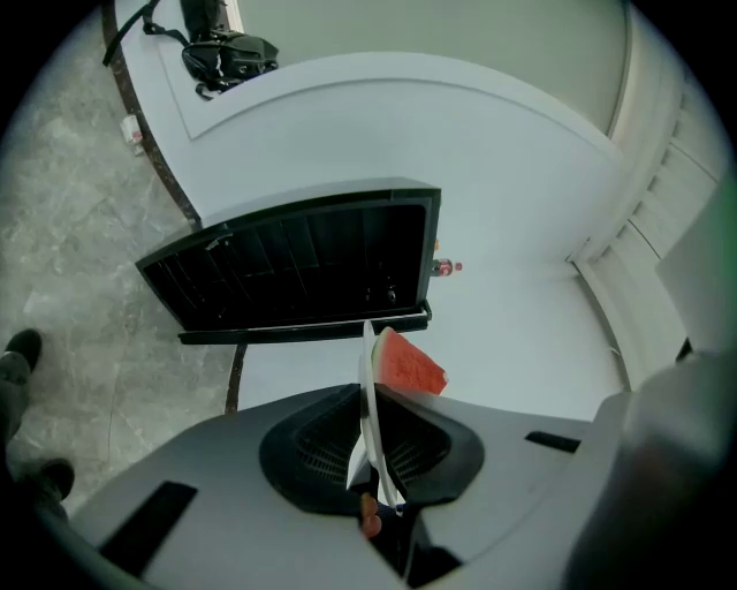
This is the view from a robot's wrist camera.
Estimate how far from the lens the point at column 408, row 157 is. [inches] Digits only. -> 20.4
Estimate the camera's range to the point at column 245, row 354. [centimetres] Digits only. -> 91.9
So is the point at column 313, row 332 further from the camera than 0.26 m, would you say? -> yes
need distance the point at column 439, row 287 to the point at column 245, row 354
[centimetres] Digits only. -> 123.8
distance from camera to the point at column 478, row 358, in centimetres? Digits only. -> 74.9
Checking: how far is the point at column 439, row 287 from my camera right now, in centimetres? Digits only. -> 96.8
